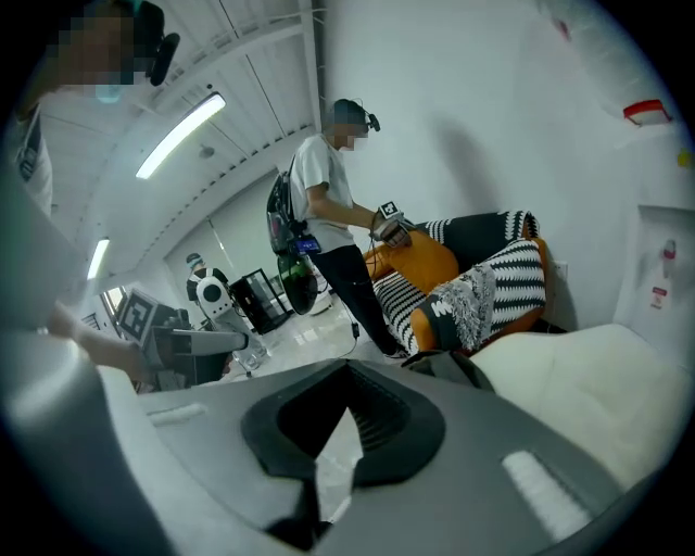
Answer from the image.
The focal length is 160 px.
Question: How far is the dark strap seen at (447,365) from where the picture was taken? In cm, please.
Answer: ~32.9 centimetres

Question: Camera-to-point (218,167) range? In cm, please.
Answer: ~196.0 centimetres

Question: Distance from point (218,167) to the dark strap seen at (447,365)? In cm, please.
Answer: ~351.5 centimetres

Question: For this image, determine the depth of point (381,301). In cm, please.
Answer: ~105.1 centimetres

